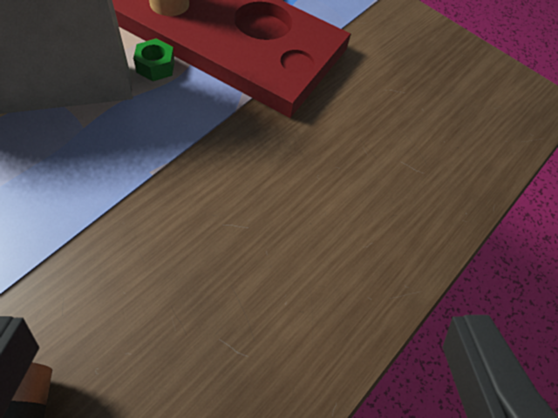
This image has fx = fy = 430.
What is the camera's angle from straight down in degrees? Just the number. 30
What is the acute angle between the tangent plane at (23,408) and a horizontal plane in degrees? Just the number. 62
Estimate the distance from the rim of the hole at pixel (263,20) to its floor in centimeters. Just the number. 1
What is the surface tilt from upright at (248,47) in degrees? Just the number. 90
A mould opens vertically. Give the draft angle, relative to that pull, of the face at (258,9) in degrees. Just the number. 0
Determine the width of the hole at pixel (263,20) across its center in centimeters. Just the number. 5
